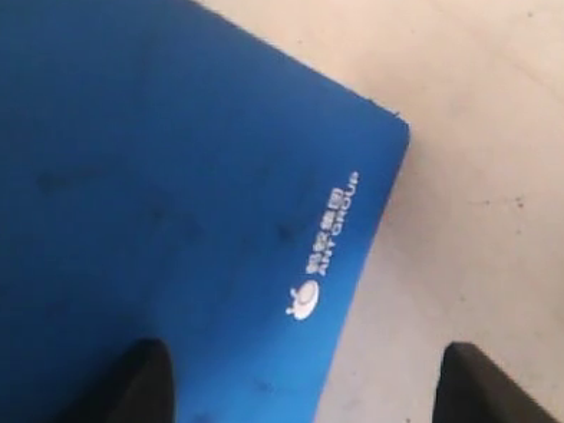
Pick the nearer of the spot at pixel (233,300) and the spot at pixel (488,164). It's the spot at pixel (233,300).
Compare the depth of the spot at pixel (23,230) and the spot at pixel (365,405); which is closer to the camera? The spot at pixel (23,230) sits closer.
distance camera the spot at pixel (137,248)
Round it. 11 centimetres or so.
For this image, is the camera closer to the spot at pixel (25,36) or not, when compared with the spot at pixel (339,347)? Yes
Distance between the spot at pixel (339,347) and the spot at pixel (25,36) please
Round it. About 12 centimetres apart.
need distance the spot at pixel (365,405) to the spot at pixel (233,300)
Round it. Around 5 centimetres.
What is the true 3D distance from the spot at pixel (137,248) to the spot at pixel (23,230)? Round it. Close to 2 centimetres.
